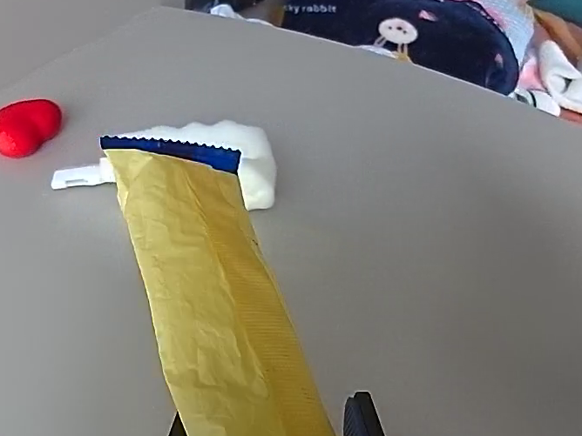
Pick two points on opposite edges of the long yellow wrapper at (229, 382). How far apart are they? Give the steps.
Physical size ~ 2.9 cm
Edge pixels: (172, 396), (307, 364)
Size in the image = sqrt((307 - 172)**2 + (396 - 364)**2) = 139 px
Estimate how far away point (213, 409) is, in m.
0.10
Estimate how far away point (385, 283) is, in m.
0.24
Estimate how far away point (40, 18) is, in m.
0.36
